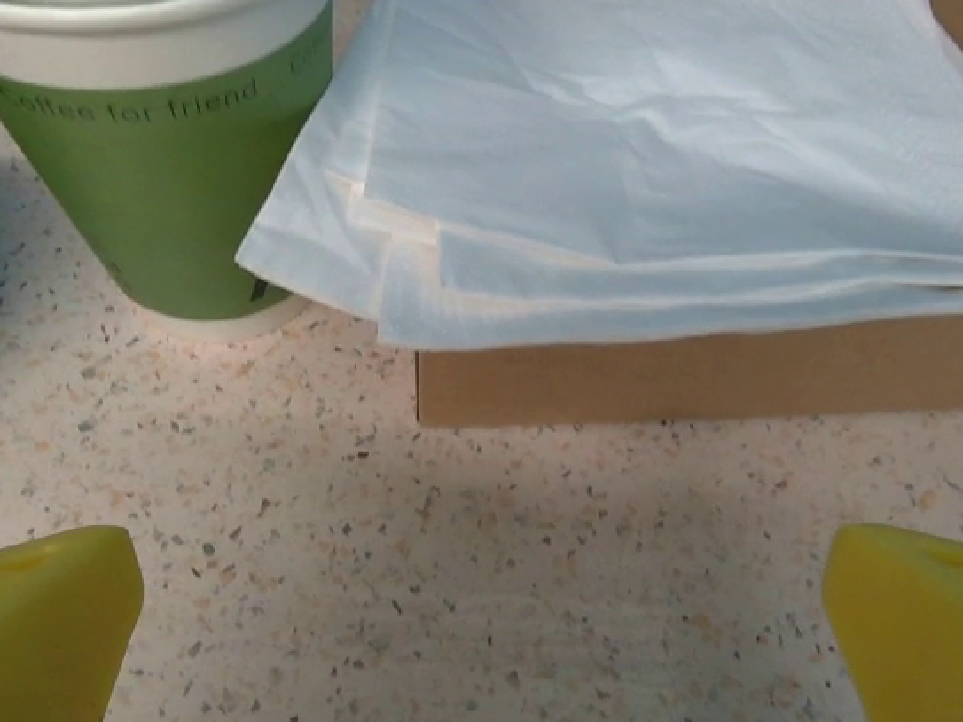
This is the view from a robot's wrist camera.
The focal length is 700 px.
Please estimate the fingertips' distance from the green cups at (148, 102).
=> approximately 10.1 centimeters
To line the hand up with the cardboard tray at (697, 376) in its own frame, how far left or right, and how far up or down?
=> 5.5 centimeters to the right, 2.0 centimeters down
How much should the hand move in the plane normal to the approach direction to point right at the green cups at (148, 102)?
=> 6.1 centimeters to the left, 4.9 centimeters up
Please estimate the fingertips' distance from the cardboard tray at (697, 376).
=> approximately 9.7 centimeters
